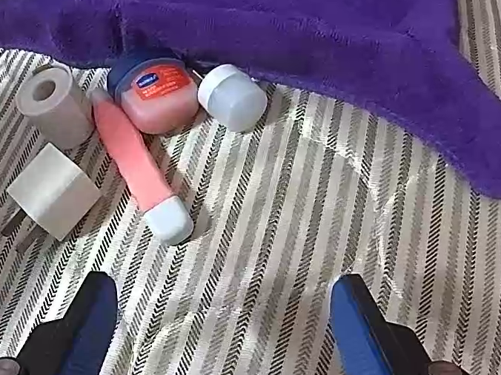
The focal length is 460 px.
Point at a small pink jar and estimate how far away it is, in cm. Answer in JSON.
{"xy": [150, 82], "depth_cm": 19.2}
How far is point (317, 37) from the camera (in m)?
0.172
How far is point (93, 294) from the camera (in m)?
0.102
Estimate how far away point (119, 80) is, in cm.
19.4
